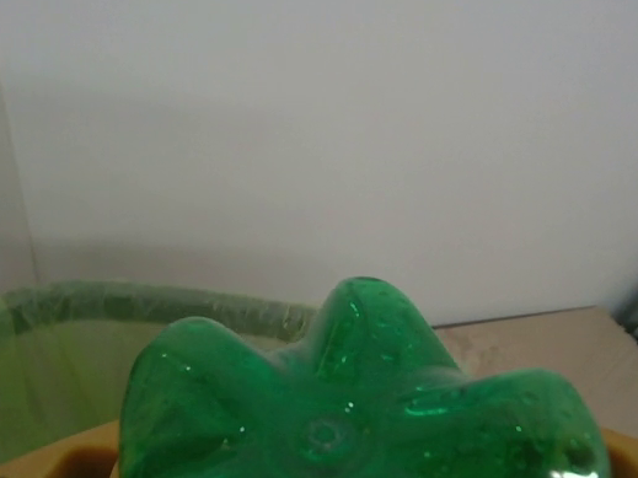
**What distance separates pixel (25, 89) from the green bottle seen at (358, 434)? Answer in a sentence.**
The distance from pixel (25, 89) to the green bottle seen at (358, 434) is 393 mm.

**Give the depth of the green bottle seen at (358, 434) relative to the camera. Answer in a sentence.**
From the lens, the green bottle seen at (358, 434) is about 58 mm away.

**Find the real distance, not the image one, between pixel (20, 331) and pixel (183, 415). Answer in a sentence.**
The vector from pixel (20, 331) to pixel (183, 415) has a length of 200 mm.

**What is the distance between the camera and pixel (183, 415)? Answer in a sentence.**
Along the camera's viewing axis, pixel (183, 415) is 61 mm out.

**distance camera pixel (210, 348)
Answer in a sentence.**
From where the picture was taken, pixel (210, 348) is about 68 mm away.

